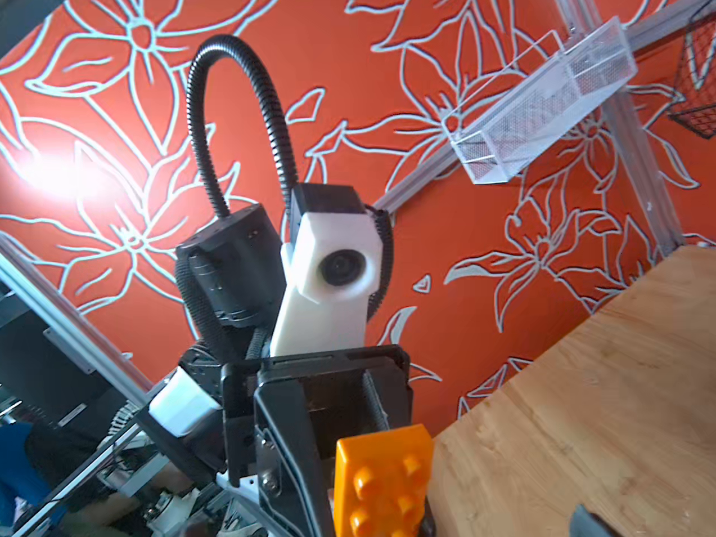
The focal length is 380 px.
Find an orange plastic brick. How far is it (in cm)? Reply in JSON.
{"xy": [386, 460], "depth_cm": 12.8}
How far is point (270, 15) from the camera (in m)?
0.610
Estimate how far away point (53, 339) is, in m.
0.762
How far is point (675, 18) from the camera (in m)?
0.548
